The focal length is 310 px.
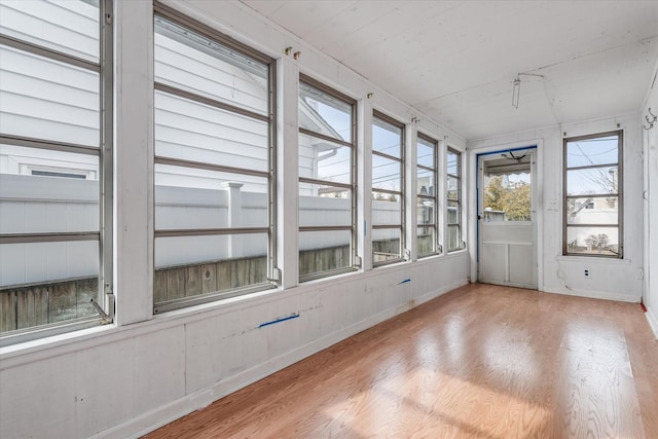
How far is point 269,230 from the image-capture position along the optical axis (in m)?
2.54

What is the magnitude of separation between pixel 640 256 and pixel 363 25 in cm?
512

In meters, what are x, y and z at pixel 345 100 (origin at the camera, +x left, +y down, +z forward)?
(-0.18, -1.29, 3.35)

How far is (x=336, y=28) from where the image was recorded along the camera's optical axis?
2.54 meters

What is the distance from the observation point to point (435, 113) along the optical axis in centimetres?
453

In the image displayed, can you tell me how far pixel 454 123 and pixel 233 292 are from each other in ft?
14.4

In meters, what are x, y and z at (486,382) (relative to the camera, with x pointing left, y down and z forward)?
(-1.17, 1.21, 2.29)

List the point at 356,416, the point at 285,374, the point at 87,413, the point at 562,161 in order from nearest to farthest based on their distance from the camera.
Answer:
the point at 87,413
the point at 356,416
the point at 285,374
the point at 562,161

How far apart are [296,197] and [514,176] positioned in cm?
474

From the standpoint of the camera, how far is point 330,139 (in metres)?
3.13

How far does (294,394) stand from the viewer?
7.05 feet

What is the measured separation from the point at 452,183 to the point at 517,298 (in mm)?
2155

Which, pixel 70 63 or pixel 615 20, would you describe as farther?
pixel 615 20

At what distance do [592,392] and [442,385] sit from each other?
1008 millimetres

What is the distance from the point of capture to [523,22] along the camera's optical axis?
245cm

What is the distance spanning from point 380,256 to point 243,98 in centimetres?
236

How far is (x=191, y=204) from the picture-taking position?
2.11 m

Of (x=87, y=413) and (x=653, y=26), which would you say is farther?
(x=653, y=26)

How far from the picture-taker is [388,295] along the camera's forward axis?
147 inches

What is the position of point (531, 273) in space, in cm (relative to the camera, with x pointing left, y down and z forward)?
(-354, 95, 543)

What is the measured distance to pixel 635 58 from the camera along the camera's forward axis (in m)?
2.97

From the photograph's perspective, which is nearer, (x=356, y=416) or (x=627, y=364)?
(x=356, y=416)

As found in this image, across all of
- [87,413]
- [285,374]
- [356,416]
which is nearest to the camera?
[87,413]
